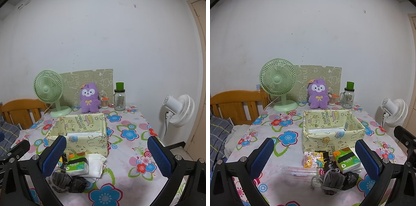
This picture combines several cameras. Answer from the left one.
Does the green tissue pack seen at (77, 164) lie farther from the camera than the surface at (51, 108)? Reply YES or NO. NO.
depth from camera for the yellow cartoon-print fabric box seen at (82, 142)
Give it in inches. ~10.4 in.
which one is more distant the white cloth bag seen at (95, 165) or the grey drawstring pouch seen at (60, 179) The white cloth bag.
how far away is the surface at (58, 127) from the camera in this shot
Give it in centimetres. ~34.9 cm.
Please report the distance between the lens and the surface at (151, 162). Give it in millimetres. ~242 mm.
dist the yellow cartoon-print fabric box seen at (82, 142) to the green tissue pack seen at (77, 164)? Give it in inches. ~2.8 in.
